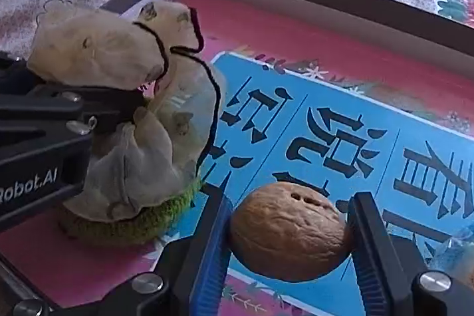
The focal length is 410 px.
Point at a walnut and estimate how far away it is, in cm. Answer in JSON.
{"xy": [290, 237], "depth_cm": 9.9}
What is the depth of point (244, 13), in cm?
25.8
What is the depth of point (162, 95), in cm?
13.6
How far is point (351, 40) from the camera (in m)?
0.246
